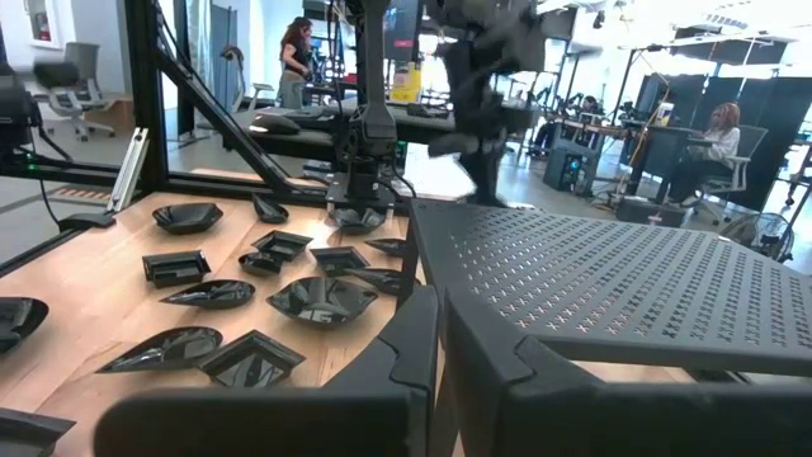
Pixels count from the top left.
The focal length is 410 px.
From the end effector fingertips to the black teardrop plate at (216,293) it is 0.37 m.
